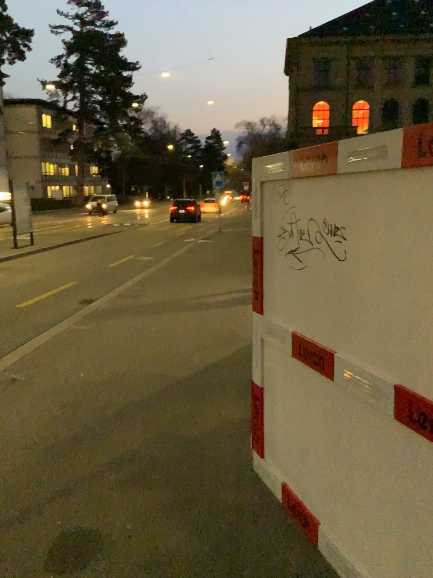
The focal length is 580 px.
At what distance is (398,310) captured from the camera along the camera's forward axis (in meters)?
2.37

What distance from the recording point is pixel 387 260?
2414mm

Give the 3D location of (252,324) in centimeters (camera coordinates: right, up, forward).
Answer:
(24, -24, 397)

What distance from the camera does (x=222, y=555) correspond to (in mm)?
3110

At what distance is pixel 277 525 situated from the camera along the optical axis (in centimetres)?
339

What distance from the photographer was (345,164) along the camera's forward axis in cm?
265

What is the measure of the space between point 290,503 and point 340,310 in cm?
134

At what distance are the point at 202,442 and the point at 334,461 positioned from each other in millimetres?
1753

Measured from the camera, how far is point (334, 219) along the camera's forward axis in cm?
281

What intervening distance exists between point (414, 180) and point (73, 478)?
2976 mm

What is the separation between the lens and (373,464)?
8.56ft

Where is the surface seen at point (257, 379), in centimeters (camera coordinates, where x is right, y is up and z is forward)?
(28, -62, 401)

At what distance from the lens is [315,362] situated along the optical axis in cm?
311

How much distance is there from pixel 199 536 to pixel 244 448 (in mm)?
1197

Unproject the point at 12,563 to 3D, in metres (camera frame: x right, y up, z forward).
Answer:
(-1.07, -1.45, 3.04)

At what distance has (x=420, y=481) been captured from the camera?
89.1 inches
